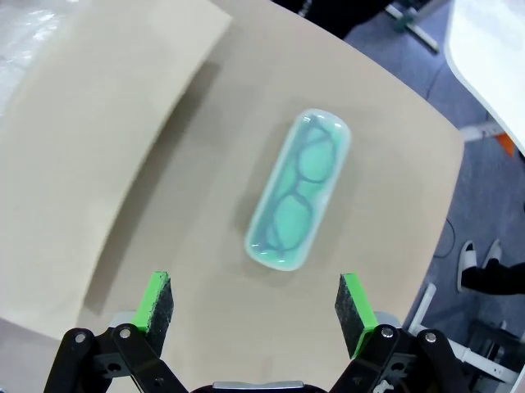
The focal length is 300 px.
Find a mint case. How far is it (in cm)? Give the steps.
Pixel: (300, 190)
Edges: (268, 266), (329, 113)
Size in pixels = sqrt((329 - 268)^2 + (266 - 113)^2) = 165 px
Physical size: about 17.4 cm
Distance = focal length * physical size / size in pixels = 300 * 17.4 / 165 = 31.6 cm
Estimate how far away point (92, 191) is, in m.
0.207
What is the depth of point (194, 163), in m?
0.281
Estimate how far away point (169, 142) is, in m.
0.276
